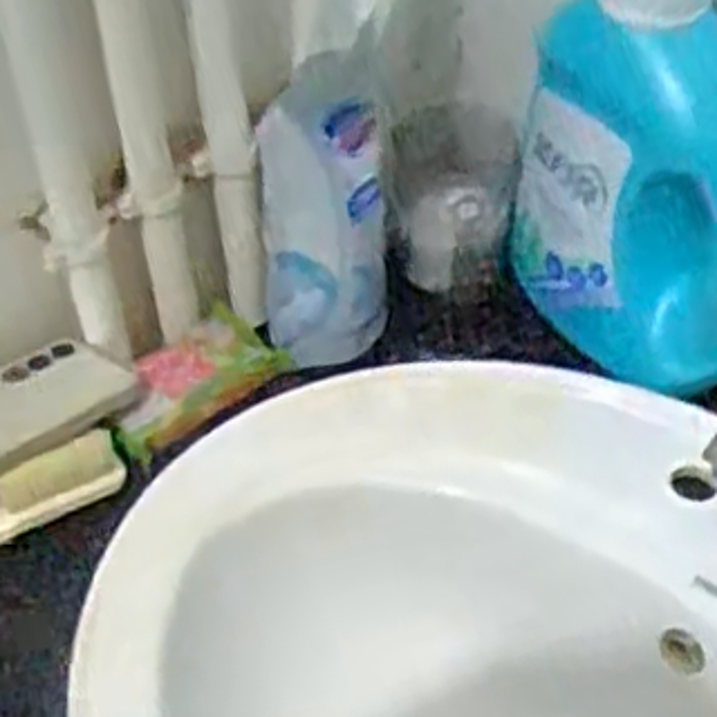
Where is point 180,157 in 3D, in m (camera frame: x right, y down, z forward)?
(-0.101, -0.113, 0.801)

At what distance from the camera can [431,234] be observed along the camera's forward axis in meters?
0.85

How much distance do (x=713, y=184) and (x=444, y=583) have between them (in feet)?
0.89

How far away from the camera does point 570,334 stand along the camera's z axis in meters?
0.84

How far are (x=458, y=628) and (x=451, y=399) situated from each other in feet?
0.44

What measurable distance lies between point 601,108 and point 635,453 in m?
0.19

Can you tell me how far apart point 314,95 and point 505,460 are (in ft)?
0.75

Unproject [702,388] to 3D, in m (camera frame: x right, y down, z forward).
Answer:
(0.209, 0.018, 0.815)

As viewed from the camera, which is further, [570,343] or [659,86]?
[570,343]

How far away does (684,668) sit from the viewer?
716mm

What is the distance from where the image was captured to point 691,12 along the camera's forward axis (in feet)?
2.38

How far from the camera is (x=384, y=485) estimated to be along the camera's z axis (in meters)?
0.77

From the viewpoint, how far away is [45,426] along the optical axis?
76.4 cm

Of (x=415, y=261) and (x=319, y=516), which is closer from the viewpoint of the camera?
(x=319, y=516)

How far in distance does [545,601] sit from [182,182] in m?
0.32

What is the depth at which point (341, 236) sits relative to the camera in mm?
790

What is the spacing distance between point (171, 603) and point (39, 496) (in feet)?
0.31

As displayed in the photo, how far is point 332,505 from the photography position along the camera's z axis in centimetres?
76.8

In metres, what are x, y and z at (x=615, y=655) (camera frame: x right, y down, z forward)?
(0.148, 0.170, 0.759)

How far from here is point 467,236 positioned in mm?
857
